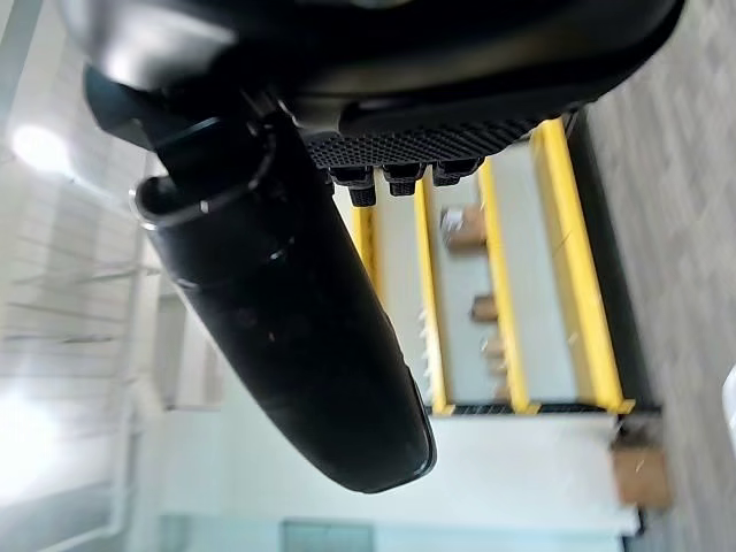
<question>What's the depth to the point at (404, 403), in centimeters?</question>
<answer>8.3</answer>
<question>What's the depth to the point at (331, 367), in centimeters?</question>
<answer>7.0</answer>
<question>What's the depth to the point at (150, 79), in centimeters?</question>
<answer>5.0</answer>
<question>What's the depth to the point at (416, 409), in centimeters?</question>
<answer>9.1</answer>
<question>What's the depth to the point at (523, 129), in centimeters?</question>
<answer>6.4</answer>
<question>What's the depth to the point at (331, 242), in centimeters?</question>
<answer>6.5</answer>
